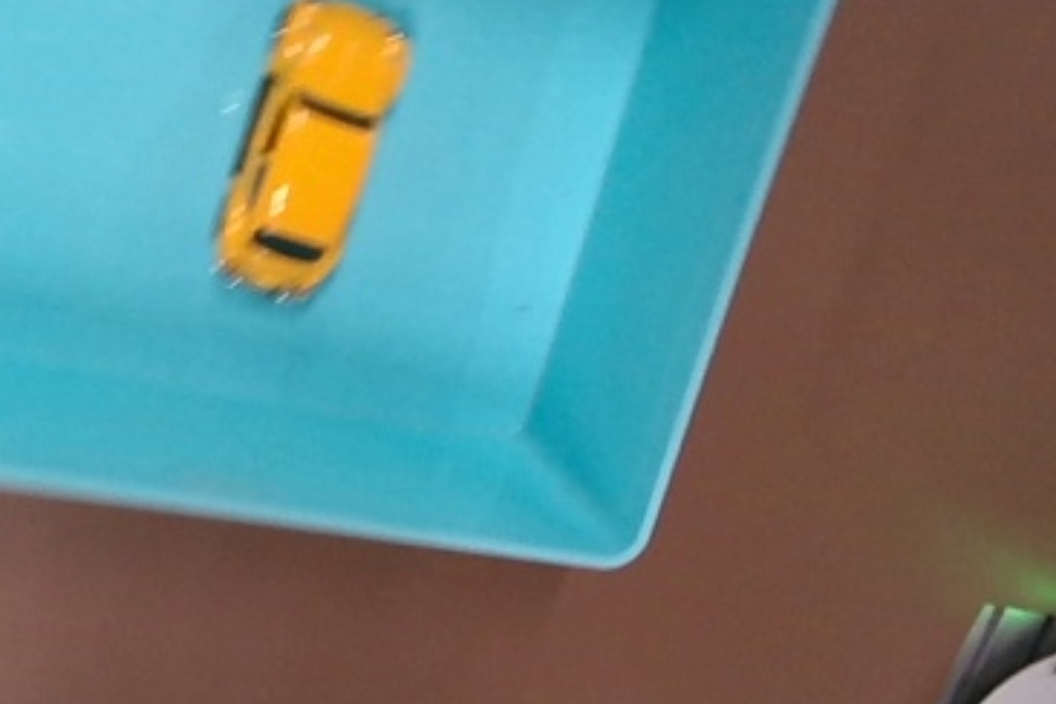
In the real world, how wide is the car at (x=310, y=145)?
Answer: About 0.045 m.
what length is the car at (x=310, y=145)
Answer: I'd say 0.106 m.
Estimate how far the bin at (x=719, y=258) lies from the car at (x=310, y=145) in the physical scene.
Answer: Just about 0.146 m.
